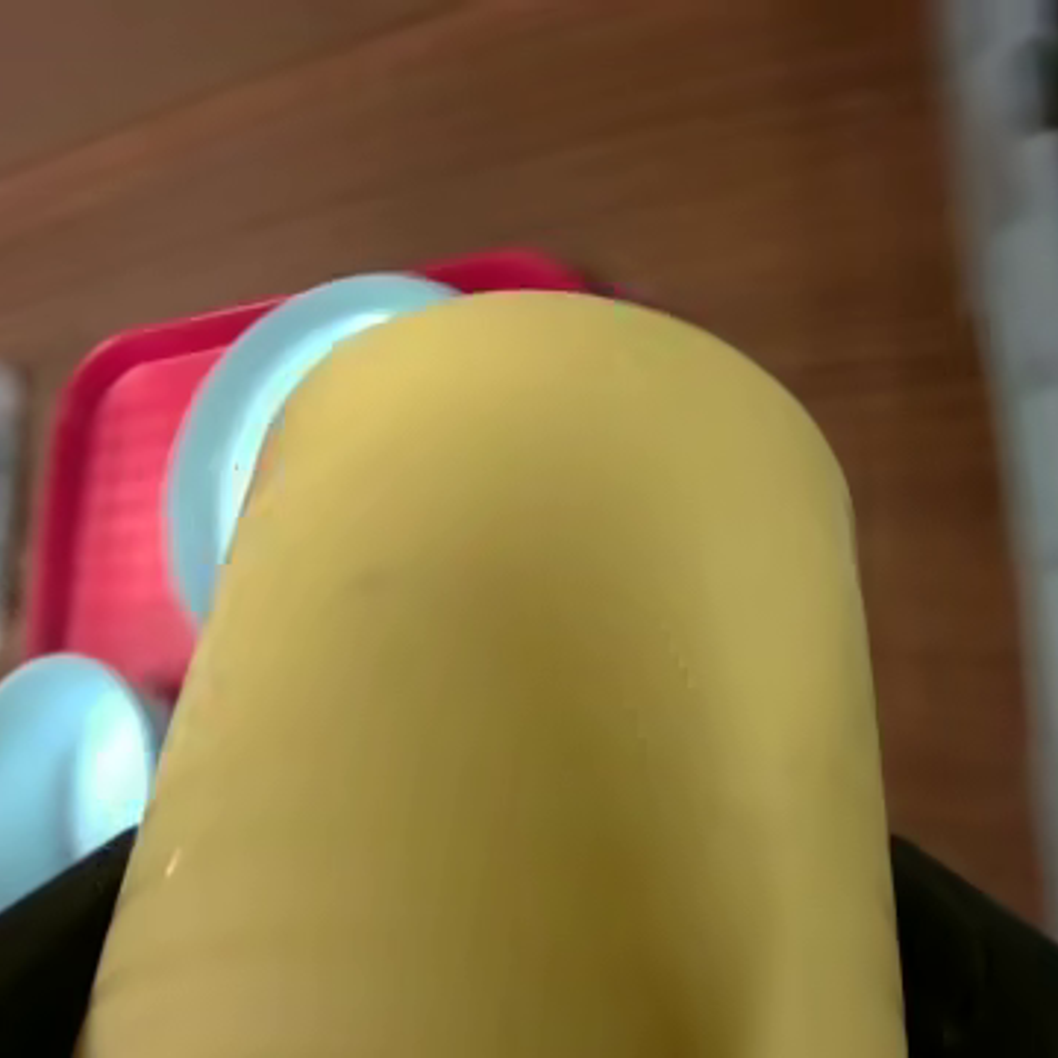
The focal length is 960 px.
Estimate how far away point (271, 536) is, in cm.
8.4
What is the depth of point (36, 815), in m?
0.445
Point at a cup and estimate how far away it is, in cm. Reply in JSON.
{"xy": [521, 648], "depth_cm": 6.9}
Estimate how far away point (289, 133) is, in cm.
49.7
